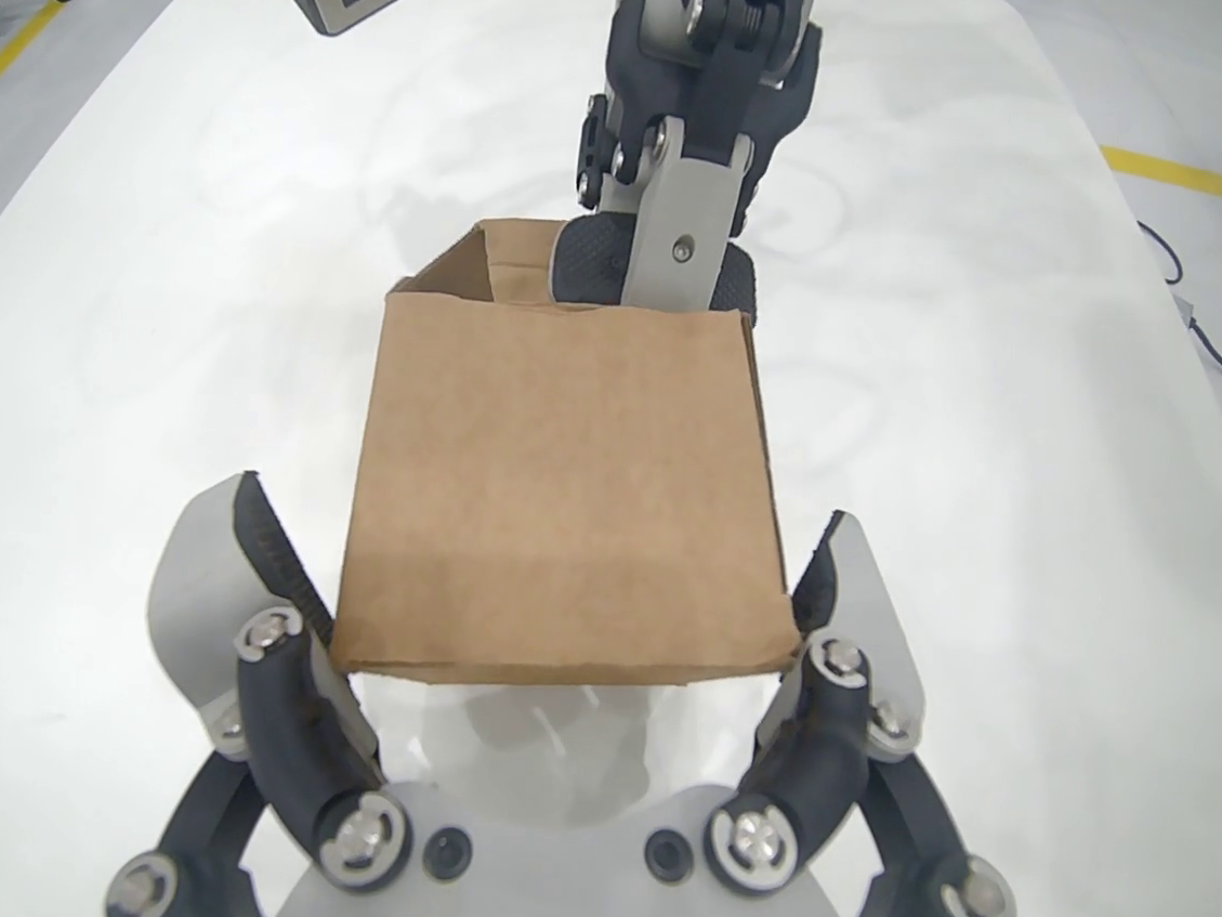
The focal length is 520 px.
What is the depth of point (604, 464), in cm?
10.1
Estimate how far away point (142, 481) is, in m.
0.182
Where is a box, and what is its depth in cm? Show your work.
Location: (564, 494)
Endpoints: (362, 450), (765, 454)
Apparent span = sqrt((765 - 362)^2 + (454 - 450)^2) = 403 px
Actual span: about 8.2 cm
Distance from the camera = focal length * actual span / apparent span = 520 * 8.2 / 403 = 10.6 cm
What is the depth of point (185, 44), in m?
0.281
